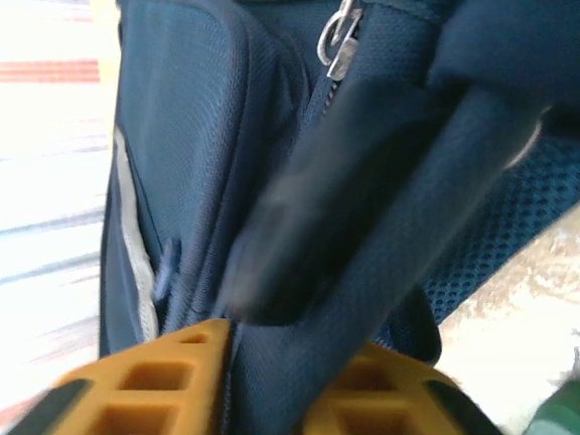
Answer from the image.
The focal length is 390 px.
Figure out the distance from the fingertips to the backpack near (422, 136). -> Approximately 59 millimeters.
